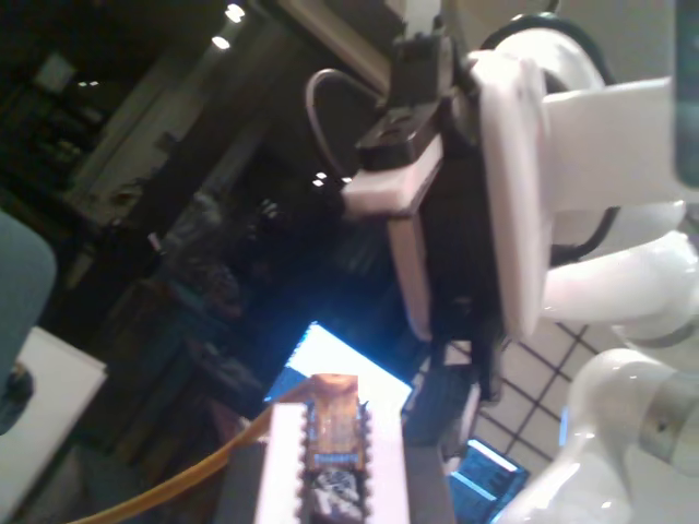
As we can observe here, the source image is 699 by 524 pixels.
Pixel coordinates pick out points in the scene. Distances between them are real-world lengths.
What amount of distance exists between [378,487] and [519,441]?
3191 mm

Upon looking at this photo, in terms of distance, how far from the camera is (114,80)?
3071mm

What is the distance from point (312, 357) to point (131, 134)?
4.310 ft

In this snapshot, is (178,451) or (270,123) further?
(270,123)

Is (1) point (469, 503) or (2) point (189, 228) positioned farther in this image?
(2) point (189, 228)

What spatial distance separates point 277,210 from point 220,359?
2.482 feet

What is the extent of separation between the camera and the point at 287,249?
322.7 cm

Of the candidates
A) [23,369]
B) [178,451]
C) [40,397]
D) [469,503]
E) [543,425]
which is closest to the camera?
[23,369]

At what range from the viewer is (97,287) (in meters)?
2.817

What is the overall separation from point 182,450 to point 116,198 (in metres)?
1.154

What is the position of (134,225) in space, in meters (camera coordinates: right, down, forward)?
(-0.921, -0.178, 2.855)

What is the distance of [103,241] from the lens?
2809mm

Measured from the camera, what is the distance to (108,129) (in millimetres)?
3045

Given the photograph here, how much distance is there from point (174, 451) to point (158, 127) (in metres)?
1.439

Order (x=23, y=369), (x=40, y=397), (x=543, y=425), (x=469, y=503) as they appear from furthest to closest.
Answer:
(x=543, y=425) → (x=469, y=503) → (x=40, y=397) → (x=23, y=369)

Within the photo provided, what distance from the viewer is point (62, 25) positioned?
10.004 ft

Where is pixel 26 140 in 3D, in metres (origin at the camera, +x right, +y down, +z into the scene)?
(-1.446, -0.566, 2.999)

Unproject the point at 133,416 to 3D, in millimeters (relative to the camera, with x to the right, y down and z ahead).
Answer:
(-923, 635, 2851)

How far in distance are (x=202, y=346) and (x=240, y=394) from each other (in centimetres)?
28.2

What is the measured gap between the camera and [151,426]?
2.875 metres

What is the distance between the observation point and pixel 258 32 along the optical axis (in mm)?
3034

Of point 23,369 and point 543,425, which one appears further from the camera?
point 543,425

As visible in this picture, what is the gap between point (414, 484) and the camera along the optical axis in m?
0.116
